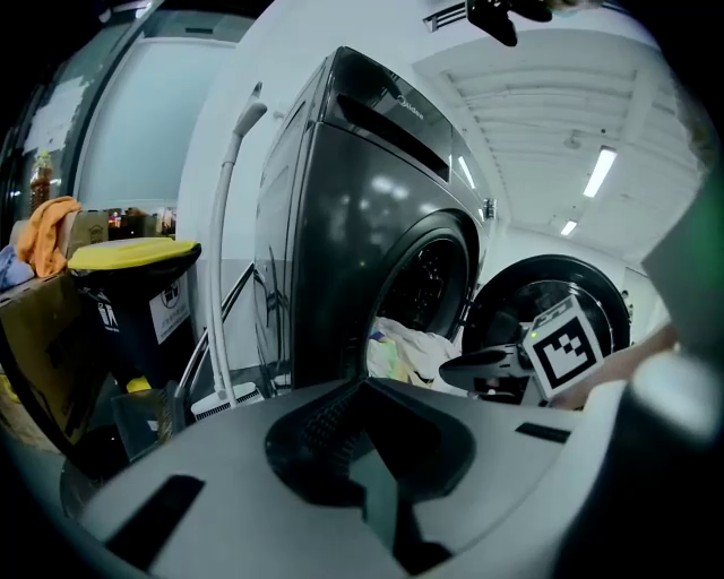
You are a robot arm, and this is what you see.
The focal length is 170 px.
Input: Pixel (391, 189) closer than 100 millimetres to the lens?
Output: No
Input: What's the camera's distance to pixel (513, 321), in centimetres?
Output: About 36 centimetres
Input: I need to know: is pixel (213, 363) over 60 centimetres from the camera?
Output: No
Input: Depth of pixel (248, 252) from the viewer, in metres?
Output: About 0.56 metres
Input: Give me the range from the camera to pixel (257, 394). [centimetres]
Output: About 47 centimetres
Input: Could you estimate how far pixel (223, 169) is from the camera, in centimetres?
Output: About 23 centimetres
